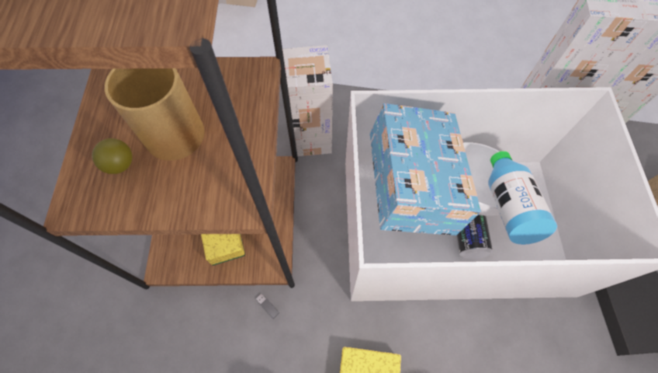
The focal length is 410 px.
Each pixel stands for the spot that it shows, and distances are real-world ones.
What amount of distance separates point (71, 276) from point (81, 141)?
1.087 feet

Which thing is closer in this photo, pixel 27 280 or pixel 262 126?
pixel 262 126

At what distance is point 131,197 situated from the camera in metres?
0.458

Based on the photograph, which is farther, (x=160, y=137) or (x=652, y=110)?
(x=652, y=110)

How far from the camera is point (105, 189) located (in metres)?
0.462

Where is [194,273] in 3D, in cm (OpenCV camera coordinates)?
(-22.6, 14.5, 69.0)

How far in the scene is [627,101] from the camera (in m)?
0.714

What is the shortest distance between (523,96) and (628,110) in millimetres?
279

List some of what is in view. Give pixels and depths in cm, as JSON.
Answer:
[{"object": "USB stick", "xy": [268, 306], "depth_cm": 67.4}, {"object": "box", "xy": [421, 172], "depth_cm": 51.6}, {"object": "mug", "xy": [161, 120], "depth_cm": 41.2}, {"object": "ball", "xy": [112, 156], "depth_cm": 44.0}]

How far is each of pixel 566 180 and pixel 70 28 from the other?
2.419 feet

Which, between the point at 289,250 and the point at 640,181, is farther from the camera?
the point at 289,250

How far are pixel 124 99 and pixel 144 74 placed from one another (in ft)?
0.111

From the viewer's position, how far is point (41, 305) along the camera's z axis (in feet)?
2.238

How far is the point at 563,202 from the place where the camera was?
71.6cm

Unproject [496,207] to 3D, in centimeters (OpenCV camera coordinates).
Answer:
(24.8, 3.2, 60.9)

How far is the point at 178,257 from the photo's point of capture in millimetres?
701

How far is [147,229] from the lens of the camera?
0.442 meters

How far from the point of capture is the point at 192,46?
0.201 metres
